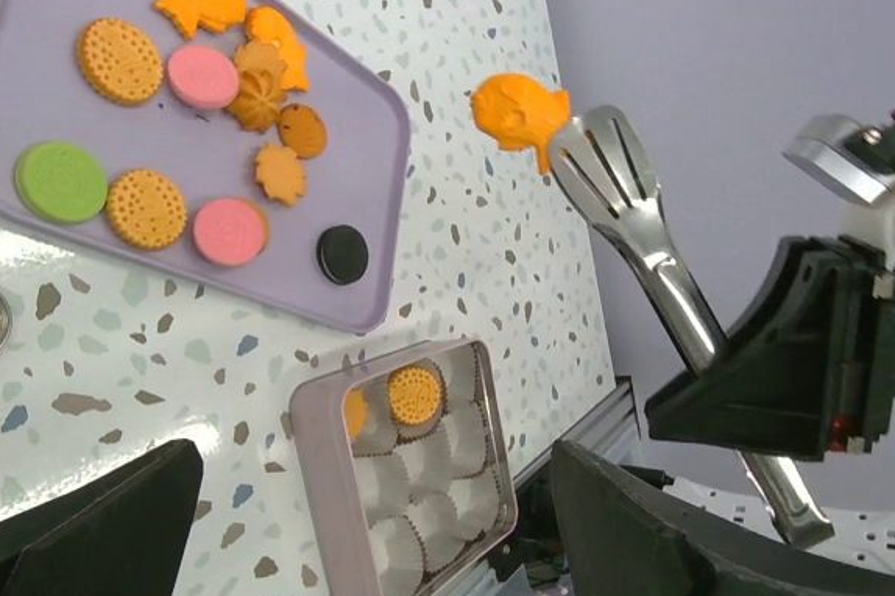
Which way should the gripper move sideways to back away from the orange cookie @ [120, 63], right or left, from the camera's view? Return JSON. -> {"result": "right"}
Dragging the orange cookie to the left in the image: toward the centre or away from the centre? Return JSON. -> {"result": "away from the centre"}
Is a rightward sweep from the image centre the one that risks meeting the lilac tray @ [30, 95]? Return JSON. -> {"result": "no"}
